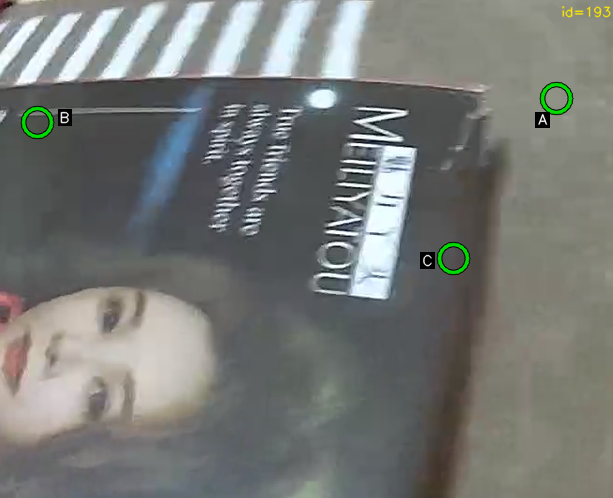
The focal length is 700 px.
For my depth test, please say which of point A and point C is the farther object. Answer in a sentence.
My answer is point A.
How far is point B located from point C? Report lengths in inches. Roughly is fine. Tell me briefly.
roughly 6 inches
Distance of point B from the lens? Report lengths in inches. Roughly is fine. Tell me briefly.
Close to 9 inches.
